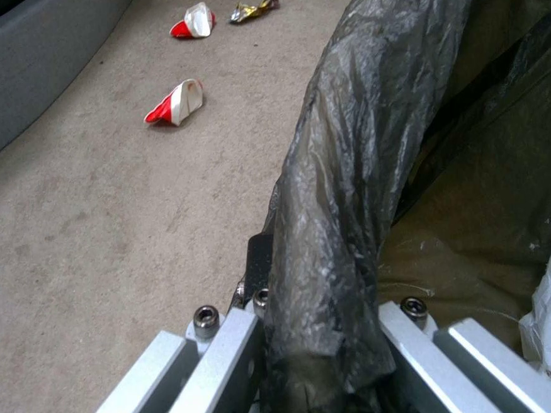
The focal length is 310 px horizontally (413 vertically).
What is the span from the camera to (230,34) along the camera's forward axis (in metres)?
0.988

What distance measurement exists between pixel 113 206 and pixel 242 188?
24.9cm

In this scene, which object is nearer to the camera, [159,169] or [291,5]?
[159,169]

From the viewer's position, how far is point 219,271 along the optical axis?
520 millimetres

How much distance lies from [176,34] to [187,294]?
71.8cm

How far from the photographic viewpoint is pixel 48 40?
2.326 feet

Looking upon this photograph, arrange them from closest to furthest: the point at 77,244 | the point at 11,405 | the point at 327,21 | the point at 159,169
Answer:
the point at 11,405, the point at 77,244, the point at 159,169, the point at 327,21

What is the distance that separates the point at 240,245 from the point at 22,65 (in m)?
0.581

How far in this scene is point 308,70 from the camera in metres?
0.876

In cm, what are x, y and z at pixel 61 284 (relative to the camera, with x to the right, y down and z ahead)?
(-35.2, 9.7, 49.6)

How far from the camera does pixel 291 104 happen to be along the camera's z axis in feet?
2.569

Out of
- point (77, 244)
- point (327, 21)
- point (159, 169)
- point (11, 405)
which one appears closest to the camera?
point (11, 405)

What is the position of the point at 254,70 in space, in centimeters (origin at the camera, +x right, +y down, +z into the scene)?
(-5.9, -28.8, 87.2)

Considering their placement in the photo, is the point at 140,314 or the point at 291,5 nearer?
the point at 140,314

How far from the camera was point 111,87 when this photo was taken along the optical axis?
80.8cm

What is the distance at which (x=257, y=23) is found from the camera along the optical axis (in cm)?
103.0

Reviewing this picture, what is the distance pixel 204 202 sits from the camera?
0.600 m

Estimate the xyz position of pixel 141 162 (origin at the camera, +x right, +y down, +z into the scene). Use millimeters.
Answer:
(-289, -72, 656)

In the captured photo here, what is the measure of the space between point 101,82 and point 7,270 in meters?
0.455

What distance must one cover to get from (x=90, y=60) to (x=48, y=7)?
17.3 centimetres

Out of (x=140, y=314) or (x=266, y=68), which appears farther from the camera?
(x=266, y=68)

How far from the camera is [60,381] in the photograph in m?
0.421

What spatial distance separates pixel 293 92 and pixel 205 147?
0.888 feet
